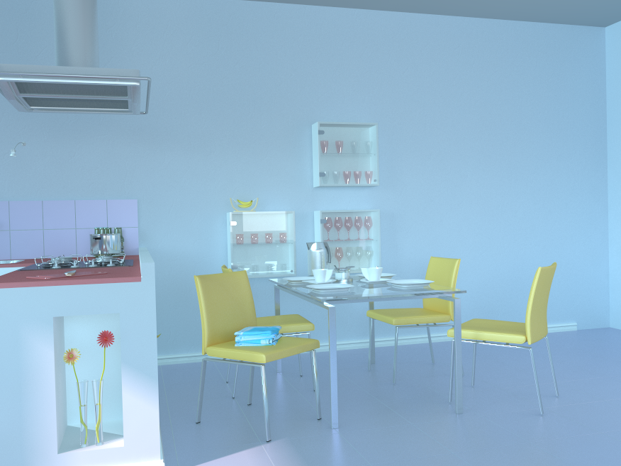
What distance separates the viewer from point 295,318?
3.69 meters

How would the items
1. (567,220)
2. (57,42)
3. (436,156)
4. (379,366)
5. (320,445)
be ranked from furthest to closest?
(567,220) → (436,156) → (379,366) → (57,42) → (320,445)

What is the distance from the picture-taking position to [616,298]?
203 inches

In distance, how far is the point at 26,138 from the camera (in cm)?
404

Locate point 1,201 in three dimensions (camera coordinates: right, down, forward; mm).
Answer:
(-1957, -202, 3999)

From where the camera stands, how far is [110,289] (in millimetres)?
2298

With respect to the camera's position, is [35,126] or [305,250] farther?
[305,250]

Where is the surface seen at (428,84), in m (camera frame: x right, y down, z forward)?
(0.90, -1.13, 4.78)

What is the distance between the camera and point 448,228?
484 cm

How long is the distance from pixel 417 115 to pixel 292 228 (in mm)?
1338

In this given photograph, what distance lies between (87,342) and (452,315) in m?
2.08

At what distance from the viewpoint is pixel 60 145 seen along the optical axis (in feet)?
13.4

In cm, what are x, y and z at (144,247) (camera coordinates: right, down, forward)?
(-112, 10, 423)

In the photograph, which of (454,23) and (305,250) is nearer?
(305,250)

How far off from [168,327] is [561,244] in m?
3.17

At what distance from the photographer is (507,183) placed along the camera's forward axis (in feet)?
16.3

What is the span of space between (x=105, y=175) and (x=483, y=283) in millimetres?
2918

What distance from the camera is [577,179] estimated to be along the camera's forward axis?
515cm

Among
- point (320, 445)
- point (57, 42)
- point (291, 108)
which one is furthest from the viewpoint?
point (291, 108)

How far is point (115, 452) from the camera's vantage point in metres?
2.31

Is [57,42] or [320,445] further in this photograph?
[57,42]

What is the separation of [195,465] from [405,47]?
3.44 metres

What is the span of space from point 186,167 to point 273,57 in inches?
39.2
